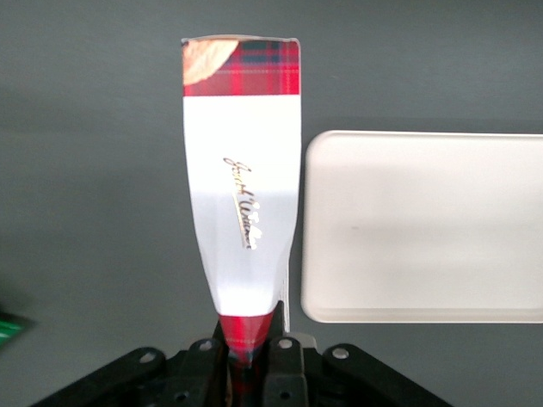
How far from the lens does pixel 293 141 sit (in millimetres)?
111

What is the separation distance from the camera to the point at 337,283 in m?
0.460

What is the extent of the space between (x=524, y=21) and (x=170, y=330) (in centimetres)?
61.1

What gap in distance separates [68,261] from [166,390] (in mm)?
444

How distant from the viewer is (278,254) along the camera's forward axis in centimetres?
11.4

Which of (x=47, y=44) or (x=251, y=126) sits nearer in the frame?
(x=251, y=126)

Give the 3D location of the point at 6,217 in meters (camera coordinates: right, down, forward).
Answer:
(-0.350, 0.018, 0.442)

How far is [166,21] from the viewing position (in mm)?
402

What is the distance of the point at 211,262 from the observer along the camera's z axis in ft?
0.370

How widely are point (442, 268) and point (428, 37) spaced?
0.990ft

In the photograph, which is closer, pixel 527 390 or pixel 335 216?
pixel 335 216

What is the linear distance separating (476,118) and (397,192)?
0.451ft

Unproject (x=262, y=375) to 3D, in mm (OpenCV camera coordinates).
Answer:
(-3, 59, 113)

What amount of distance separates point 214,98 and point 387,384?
101mm

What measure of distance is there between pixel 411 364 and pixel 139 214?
1.460 feet

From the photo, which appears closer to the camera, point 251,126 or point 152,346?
point 251,126

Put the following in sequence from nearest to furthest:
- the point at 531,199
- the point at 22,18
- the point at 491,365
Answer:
1. the point at 22,18
2. the point at 531,199
3. the point at 491,365

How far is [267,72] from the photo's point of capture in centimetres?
11.0

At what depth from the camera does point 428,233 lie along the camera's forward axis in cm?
45.1

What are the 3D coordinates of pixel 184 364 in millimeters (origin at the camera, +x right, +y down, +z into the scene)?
(-27, 51, 104)

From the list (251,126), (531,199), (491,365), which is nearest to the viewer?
(251,126)

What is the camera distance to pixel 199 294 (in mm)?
464

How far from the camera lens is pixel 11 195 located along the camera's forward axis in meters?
0.438
